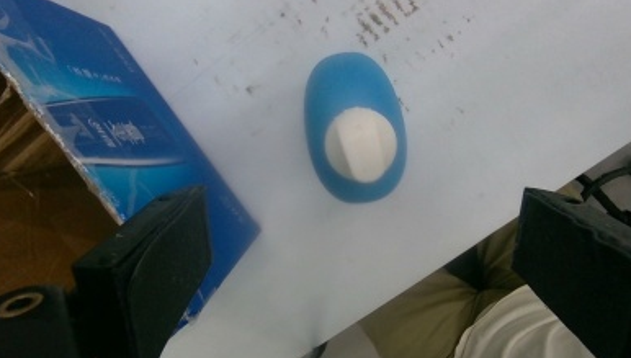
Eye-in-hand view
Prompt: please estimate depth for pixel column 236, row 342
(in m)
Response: 0.387 meters

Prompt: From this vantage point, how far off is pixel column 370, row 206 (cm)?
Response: 35.7 centimeters

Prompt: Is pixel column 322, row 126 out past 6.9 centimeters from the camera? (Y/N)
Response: Y

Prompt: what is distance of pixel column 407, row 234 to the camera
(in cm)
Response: 36.1 centimeters

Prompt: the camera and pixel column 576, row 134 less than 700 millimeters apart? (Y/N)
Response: Y

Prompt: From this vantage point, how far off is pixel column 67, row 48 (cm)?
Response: 24.9 centimeters

